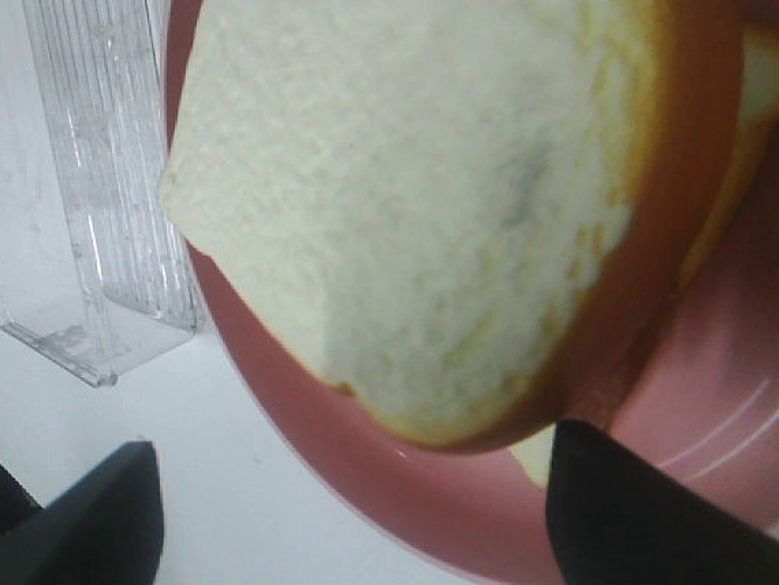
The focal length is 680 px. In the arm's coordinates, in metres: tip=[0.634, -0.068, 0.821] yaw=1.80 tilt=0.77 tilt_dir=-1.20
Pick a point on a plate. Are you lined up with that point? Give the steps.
Plate: at (701, 409)
Spot straight below the gripper: (554, 327)
Gap right in the image ≈ 0.038 m
Gap up in the image ≈ -0.005 m
Image right, in the arm's axes = (cos(yaw), sin(yaw)) = (cos(1.80), sin(1.80)) = (-0.227, 0.974)
Image up, in the arm's axes = (-sin(yaw), cos(yaw)) = (-0.974, -0.227)
Move = gap right × image right + gap up × image up = 0.038 × (-0.227, 0.974) + (-0.005) × (-0.974, -0.227) = (-0.004, 0.038) m
New position = tip + move = (0.634, -0.068) + (-0.004, 0.038) = (0.630, -0.030) m
Length of the move = √((-0.004)² + 0.038²) = 0.038 m
Lined up (within 0.02 m)? 0.038 ≥ 0.02, so no
